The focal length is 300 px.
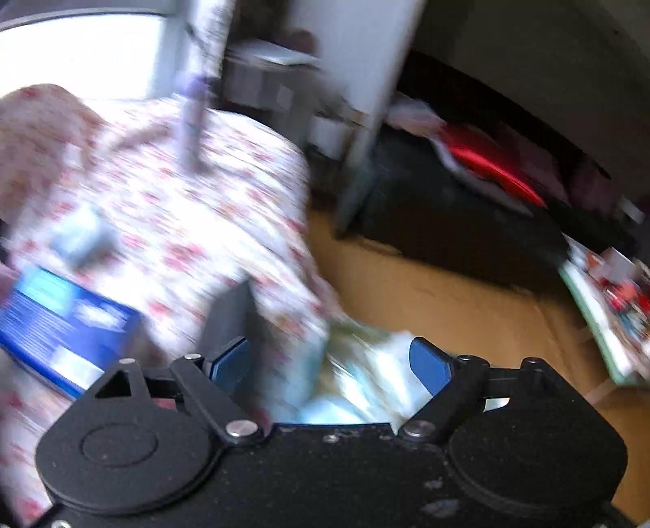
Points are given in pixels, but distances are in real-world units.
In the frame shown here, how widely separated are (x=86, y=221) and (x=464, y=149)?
1016 mm

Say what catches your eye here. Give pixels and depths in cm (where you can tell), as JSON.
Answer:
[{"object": "blue tissue pack", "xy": [60, 324]}, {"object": "black sofa", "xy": [467, 227], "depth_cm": 99.6}, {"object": "wooden floor", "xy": [426, 292], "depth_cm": 104.6}, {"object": "dark slab", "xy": [228, 317], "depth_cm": 23.3}]

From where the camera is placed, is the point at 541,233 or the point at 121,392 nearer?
the point at 121,392

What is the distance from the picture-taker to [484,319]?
102.8 cm

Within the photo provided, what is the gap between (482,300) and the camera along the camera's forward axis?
1.11 metres

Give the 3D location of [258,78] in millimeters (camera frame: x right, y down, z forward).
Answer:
(-219, -556, 747)

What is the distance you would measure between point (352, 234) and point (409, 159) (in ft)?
1.18

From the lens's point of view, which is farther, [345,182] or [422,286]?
[345,182]

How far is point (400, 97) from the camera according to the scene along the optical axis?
1.25m

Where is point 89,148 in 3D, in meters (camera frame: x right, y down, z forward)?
(-0.479, -0.236, 0.418)

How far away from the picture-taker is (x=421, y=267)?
114.8 centimetres

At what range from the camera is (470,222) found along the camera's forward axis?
3.212 ft

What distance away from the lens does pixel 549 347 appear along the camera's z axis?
3.310ft

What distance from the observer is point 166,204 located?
401 millimetres

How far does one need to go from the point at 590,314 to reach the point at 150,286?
1.36 metres

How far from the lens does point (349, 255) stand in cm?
108.5

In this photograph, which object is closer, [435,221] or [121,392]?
[121,392]

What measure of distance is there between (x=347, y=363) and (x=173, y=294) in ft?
0.65
